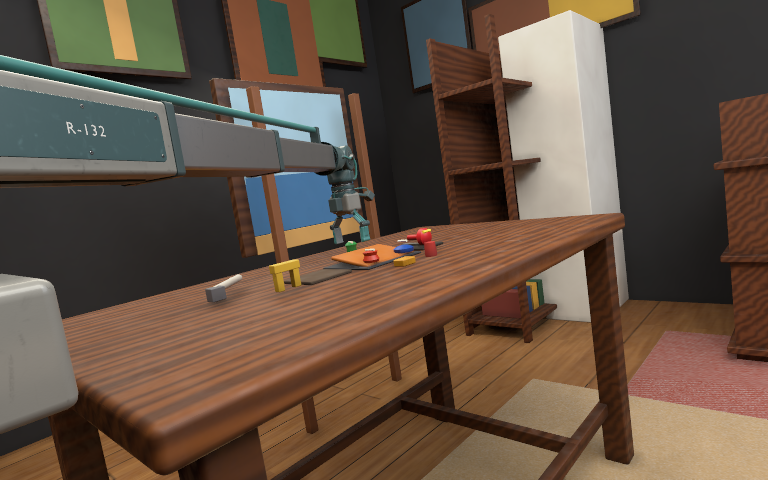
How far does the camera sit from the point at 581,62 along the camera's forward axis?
8.721 ft

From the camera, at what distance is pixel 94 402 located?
513 millimetres

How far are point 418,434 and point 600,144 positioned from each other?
2.056m

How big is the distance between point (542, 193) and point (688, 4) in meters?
1.313

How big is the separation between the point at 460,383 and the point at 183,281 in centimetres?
178.1

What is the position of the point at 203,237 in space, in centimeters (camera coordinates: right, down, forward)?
(-115.5, -1.6, 298.2)

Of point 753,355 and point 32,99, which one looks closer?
point 32,99

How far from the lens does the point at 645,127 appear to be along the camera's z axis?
289.8 cm

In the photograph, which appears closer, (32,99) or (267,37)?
(32,99)

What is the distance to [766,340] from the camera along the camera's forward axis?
193.2 centimetres

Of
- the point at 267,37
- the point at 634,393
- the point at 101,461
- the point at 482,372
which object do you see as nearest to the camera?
the point at 101,461

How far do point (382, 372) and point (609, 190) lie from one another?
5.930 ft

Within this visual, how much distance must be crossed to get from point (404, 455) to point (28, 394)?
5.298 feet

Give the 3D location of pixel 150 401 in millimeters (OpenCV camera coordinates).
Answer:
(-235, 162, 468)

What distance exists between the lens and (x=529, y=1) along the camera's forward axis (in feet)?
10.417

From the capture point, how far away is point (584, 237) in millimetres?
1162

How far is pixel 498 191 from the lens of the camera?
326.4 cm

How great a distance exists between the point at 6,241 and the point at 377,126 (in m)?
2.832

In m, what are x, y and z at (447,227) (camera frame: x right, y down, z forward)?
(0.238, -0.047, 1.748)

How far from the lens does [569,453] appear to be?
48.27 inches

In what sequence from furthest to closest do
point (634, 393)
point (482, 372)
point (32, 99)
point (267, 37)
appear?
point (267, 37) → point (482, 372) → point (634, 393) → point (32, 99)

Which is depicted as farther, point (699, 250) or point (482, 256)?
point (699, 250)

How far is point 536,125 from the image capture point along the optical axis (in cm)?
281.1
